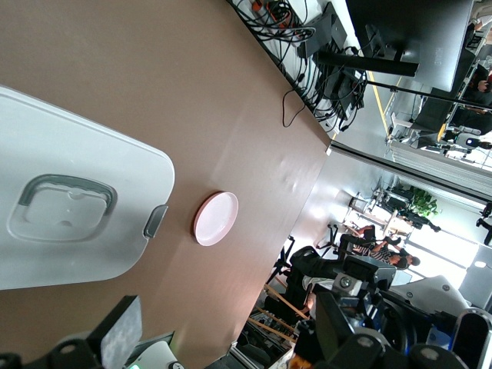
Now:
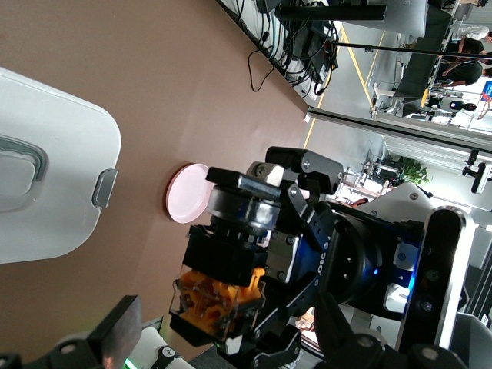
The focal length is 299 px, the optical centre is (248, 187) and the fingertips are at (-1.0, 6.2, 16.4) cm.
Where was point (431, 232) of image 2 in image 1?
[462, 330]
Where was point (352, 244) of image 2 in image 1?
[396, 326]
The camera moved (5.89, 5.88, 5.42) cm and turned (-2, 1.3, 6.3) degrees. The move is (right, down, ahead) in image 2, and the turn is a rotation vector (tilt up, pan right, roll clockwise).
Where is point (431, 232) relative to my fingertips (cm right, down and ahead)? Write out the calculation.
Same point in image 1: (462, 330)
Lens distortion: small
With the camera's turn undone = (462, 330) rotated by (2, -1.3, -6.3) degrees = (462, 292)
Parallax in y = 292 - 232 = 60 px
Pixels from centre = 292 - 187 = 105 px
Depth = (focal length × move down - pixels from centre × move ahead) / parallax = (299 × 5.88 - 105 × 5.42) / 60 = (1758.12 - 569.1) / 60 = 1189.02 / 60 = 19.8 cm
Right of the camera = (x - centre x) × depth / focal length = (431 - 248) × 19.8 / 299 = 12.1 cm
Down from the camera = (y - centre y) × depth / focal length = (232 - 187) × 19.8 / 299 = 3.0 cm
From the fingertips = (right, down, depth) - fingertips = (12.1, 3.0, 19.8) - (-1.0, 6.2, 16.4) = (13.1, -3.2, 3.4) cm
Between the fingers? no
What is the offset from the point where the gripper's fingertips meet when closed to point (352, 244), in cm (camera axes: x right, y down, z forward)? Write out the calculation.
Same point in image 1: (396, 326)
Lens distortion: small
With the camera's turn undone = (396, 326) rotated by (2, -1.3, -6.3) degrees = (399, 296)
Parallax in y = 296 - 244 = 52 px
Pixels from centre = 296 - 187 = 109 px
Depth = (focal length × move down - pixels from centre × move ahead) / parallax = (299 × 5.88 - 109 × 5.42) / 52 = (1758.12 - 590.78) / 52 = 1167.34 / 52 = 22.4 cm
Right of the camera = (x - centre x) × depth / focal length = (352 - 248) × 22.4 / 299 = 7.8 cm
Down from the camera = (y - centre y) × depth / focal length = (244 - 187) × 22.4 / 299 = 4.3 cm
From the fingertips = (right, down, depth) - fingertips = (7.8, 4.3, 22.4) - (-1.0, 6.2, 16.4) = (8.8, -1.9, 6.0) cm
Between the fingers? no
